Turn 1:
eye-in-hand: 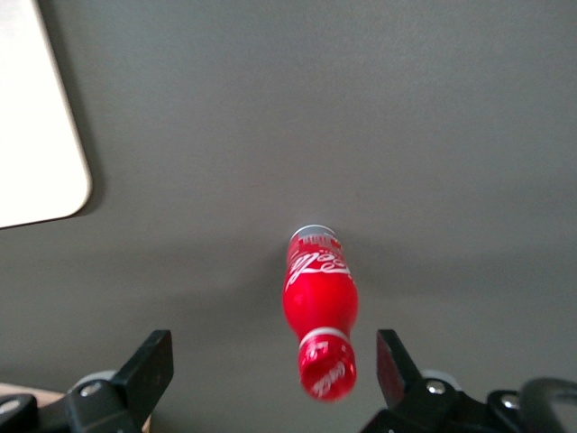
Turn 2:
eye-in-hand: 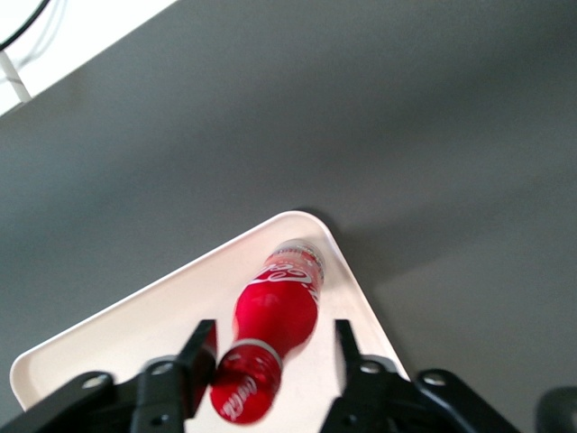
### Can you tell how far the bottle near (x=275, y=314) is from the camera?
16.7 centimetres, roughly.

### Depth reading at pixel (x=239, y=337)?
15.3 centimetres or so.

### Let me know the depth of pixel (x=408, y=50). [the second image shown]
About 29.0 centimetres from the camera.

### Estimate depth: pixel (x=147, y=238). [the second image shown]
Estimated at 33.4 centimetres.

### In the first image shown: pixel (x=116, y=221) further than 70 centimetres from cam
no

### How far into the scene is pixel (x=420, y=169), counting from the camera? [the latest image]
I'd say 29.9 centimetres.

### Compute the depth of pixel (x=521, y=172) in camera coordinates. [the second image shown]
Close to 28.9 centimetres.

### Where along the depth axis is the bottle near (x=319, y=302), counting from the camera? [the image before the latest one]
Estimated at 18.9 centimetres.

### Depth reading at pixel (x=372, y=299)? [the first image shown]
About 34.4 centimetres.

